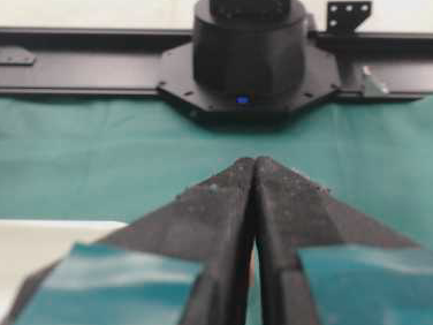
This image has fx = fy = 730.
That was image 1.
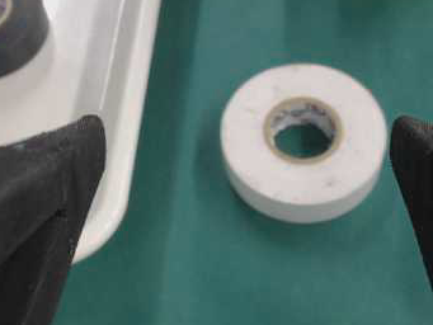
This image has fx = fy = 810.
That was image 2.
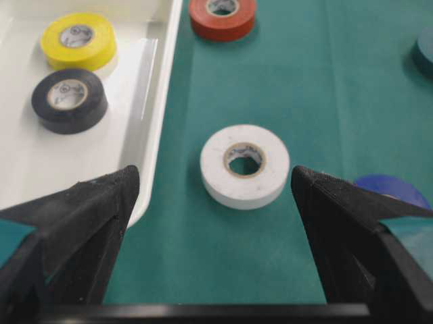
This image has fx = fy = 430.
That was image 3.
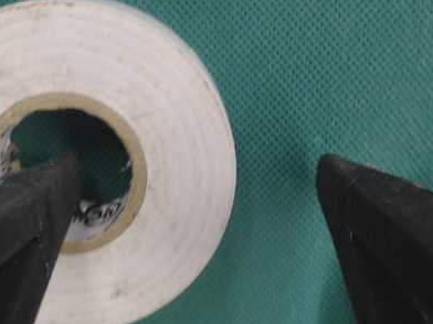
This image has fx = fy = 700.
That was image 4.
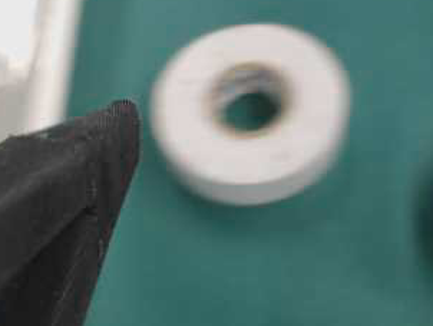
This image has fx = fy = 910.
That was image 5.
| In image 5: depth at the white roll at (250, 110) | 39.1 centimetres. |
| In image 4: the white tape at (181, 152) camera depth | 15.3 centimetres. |
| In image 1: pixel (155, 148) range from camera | 74.1 centimetres. |
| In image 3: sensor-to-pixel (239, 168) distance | 38.7 centimetres. |
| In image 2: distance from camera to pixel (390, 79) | 40.4 centimetres. |
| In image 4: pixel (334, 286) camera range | 18.6 centimetres. |
